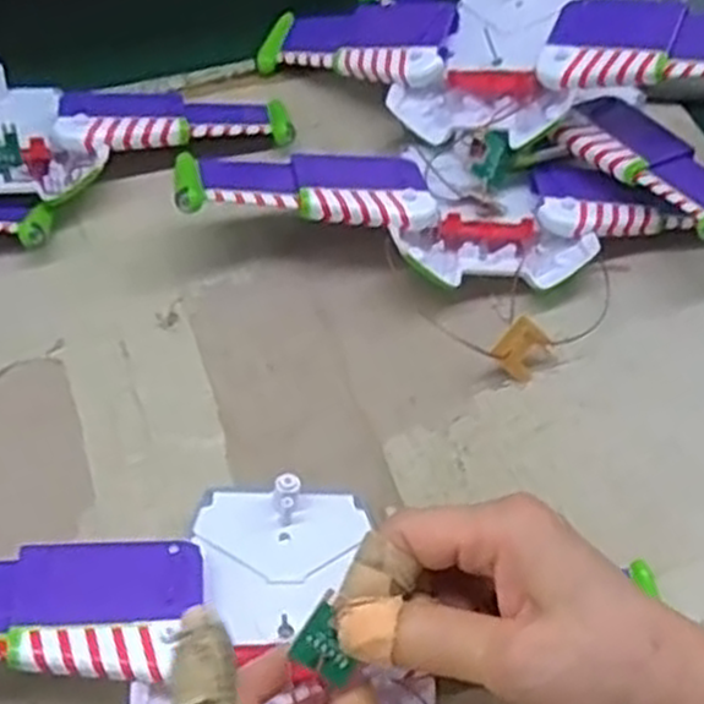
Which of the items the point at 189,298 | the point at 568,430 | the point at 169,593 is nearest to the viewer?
the point at 169,593

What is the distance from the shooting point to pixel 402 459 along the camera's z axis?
1.374 feet

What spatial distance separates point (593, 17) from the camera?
0.476 m

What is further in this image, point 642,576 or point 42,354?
point 42,354

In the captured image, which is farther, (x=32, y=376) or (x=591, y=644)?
(x=32, y=376)

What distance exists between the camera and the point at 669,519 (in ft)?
1.321

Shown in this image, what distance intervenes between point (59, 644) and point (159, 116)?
28.8 centimetres

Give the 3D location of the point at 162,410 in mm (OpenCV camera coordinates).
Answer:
(-85, 27, 435)

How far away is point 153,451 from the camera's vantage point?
0.422m

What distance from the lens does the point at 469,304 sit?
0.474m

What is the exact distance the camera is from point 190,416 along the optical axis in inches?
17.08

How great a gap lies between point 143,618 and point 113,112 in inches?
11.58

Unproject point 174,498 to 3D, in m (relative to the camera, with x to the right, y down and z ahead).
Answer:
(-0.074, 0.062, 0.406)

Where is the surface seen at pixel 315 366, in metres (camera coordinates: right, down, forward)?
(-0.017, 0.007, 0.451)

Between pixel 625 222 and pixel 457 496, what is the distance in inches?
6.80

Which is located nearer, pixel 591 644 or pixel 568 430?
pixel 591 644

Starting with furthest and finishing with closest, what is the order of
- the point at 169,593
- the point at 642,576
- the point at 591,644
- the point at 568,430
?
1. the point at 568,430
2. the point at 642,576
3. the point at 169,593
4. the point at 591,644

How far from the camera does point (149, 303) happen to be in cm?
47.5

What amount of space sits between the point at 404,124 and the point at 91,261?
0.586ft

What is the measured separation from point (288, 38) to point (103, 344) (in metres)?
0.226

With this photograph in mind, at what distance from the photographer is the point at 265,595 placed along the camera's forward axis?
1.177 ft

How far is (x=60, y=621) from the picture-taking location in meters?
0.330

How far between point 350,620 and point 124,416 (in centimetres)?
17.5
